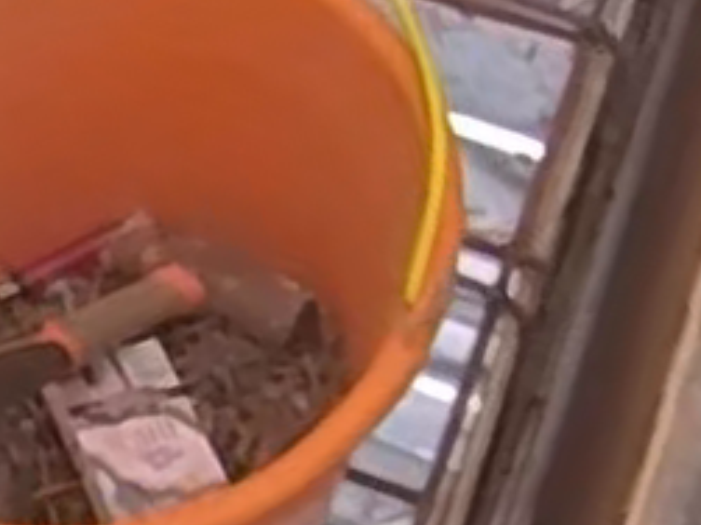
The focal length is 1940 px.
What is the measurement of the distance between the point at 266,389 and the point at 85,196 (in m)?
0.128

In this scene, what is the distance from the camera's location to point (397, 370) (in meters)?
0.737

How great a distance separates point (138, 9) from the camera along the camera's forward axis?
0.851 meters

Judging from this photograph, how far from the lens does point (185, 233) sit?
94.3 cm

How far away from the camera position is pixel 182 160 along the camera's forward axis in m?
0.903

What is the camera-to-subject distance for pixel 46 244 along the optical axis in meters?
0.958

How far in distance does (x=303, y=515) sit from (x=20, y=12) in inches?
10.61

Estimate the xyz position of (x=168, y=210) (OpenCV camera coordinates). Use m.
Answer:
(-0.087, -0.025, 0.930)

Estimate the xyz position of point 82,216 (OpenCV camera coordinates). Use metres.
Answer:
(-0.131, -0.023, 0.940)

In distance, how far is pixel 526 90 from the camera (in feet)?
3.794

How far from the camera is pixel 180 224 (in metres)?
0.937

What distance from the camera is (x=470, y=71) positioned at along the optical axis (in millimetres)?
1154

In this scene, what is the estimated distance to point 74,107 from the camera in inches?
34.87

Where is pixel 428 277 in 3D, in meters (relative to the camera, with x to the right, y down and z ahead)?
(0.030, 0.006, 0.754)
